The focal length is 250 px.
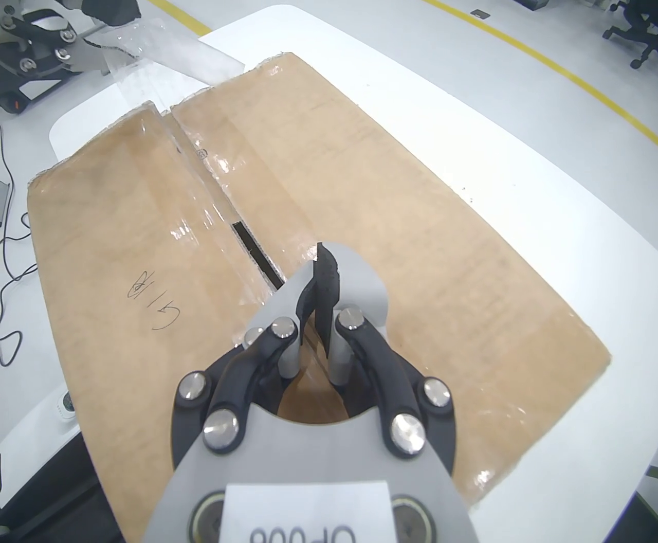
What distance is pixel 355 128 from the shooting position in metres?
0.160

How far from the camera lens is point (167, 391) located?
11.5 centimetres

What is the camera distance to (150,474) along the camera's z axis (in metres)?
0.103

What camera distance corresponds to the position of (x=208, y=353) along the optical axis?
11.6 centimetres

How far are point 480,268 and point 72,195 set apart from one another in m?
0.245

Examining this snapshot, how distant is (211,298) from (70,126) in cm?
57.6

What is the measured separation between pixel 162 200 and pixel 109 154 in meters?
0.055

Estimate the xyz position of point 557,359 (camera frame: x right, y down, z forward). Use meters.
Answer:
(0.118, 0.047, 0.113)

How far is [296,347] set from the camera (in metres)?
0.086

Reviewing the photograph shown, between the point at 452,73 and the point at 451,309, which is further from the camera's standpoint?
the point at 452,73

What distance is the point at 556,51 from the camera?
1.419 metres

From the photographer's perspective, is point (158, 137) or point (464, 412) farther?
point (158, 137)

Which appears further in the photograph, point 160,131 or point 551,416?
point 160,131

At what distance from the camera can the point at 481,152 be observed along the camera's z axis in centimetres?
36.3

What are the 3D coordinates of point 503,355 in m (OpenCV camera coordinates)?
(0.091, 0.045, 0.117)

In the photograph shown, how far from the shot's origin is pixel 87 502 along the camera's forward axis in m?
0.450

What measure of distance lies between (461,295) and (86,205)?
22.2 cm

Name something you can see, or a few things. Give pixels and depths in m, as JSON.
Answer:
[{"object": "dark slit", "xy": [256, 253], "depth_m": 0.138}]
